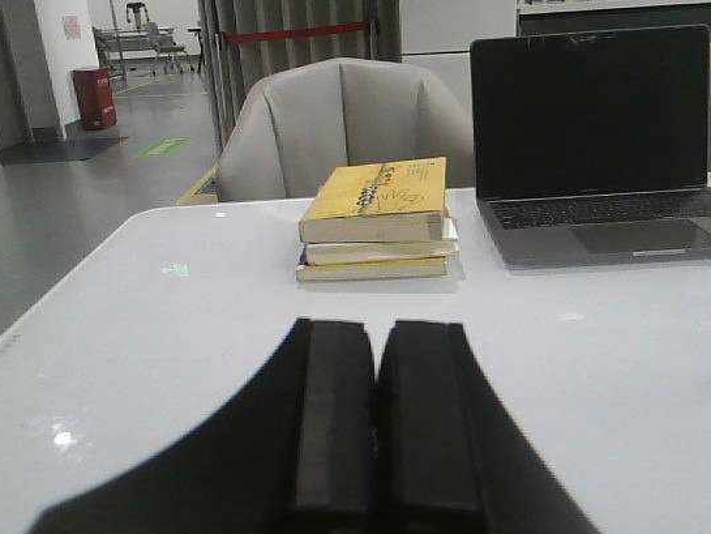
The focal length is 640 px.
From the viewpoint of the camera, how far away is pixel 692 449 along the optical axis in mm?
389

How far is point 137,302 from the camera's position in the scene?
65.0 cm

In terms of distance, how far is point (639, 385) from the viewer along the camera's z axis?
451 mm

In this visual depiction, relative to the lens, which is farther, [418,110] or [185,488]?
[418,110]

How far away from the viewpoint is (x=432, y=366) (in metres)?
0.10

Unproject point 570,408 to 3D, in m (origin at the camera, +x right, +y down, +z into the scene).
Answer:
(0.145, 0.094, 0.435)

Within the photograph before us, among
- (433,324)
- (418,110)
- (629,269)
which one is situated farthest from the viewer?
(418,110)

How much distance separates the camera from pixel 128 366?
538mm

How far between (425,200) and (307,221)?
0.406 ft

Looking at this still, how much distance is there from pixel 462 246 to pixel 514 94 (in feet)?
0.75

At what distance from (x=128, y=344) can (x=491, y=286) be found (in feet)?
1.09

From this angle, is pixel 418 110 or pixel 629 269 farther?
pixel 418 110

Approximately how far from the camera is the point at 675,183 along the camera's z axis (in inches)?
32.20

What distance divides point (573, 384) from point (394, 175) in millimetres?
375

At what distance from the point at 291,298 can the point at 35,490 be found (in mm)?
276

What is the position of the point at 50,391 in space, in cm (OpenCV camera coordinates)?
(-23.4, 9.4, 51.3)

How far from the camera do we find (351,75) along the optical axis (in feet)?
3.87

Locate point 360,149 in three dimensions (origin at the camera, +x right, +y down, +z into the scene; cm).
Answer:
(1.0, -22.5, 121.1)

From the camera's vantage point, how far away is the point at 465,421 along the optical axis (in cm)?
8.6

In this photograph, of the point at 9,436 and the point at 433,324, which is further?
the point at 9,436

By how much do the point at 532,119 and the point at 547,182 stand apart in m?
0.08

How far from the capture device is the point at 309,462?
0.259ft

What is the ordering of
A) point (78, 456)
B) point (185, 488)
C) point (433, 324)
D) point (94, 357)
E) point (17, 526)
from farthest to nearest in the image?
point (94, 357)
point (78, 456)
point (17, 526)
point (433, 324)
point (185, 488)
